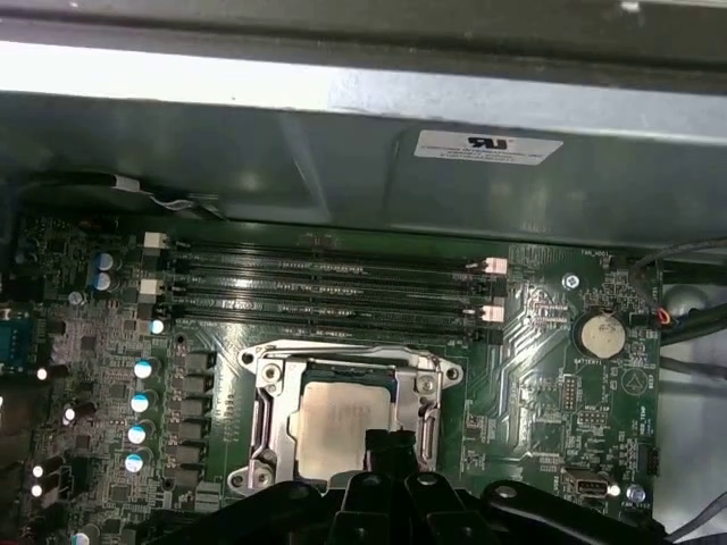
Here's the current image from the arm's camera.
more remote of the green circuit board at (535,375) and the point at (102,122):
the green circuit board at (535,375)
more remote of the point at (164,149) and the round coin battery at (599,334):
the round coin battery at (599,334)
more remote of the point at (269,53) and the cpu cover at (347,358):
the cpu cover at (347,358)
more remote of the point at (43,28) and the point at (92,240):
the point at (92,240)
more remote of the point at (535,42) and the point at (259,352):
the point at (259,352)
